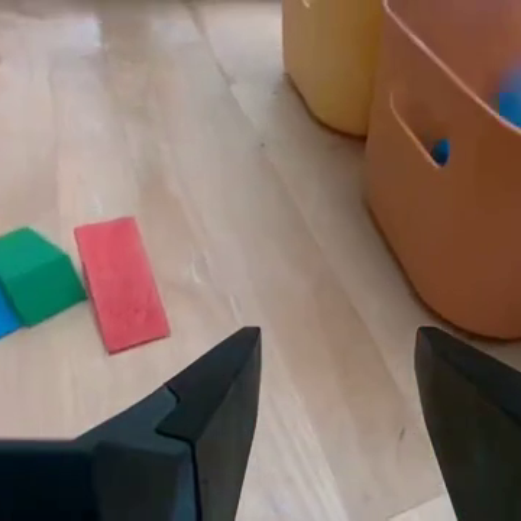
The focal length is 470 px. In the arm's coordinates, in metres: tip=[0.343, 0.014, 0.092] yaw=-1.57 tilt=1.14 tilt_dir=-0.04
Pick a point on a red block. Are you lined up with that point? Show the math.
Red block: at (115, 262)
Going straight down, the gripper lands at: (302, 496)
Gap right in the image ≈ -0.092 m
Gap up in the image ≈ 0.096 m
Image right, in the arm's axes = (cos(yaw), sin(yaw)) = (cos(-1.57), sin(-1.57)) = (0.001, -1.000)
Image up, in the arm's axes = (-sin(yaw), cos(yaw)) = (1.000, 0.001)
Move = gap right × image right + gap up × image up = -0.092 × (0.001, -1.000) + 0.096 × (1.000, 0.001) = (0.096, 0.092) m
New position = tip + move = (0.343, 0.014) + (0.096, 0.092) = (0.439, 0.106) m
Length of the move = √(0.096² + 0.092²) = 0.133 m
Lined up (within 0.02 m)? 0.133 ≥ 0.02, so no
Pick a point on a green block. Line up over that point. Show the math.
Green block: at (28, 265)
Going straight down, the gripper lands at: (302, 496)
Gap right in the image ≈ -0.127 m
Gap up in the image ≈ 0.085 m
Image right, in the arm's axes = (cos(yaw), sin(yaw)) = (cos(-1.57), sin(-1.57)) = (0.001, -1.000)
Image up, in the arm's axes = (-sin(yaw), cos(yaw)) = (1.000, 0.001)
Move = gap right × image right + gap up × image up = -0.127 × (0.001, -1.000) + 0.085 × (1.000, 0.001) = (0.085, 0.127) m
New position = tip + move = (0.343, 0.014) + (0.085, 0.127) = (0.428, 0.141) m
Length of the move = √(0.085² + 0.127²) = 0.153 m
Lined up before the move (within 0.02 m)? 0.153 ≥ 0.02, so no
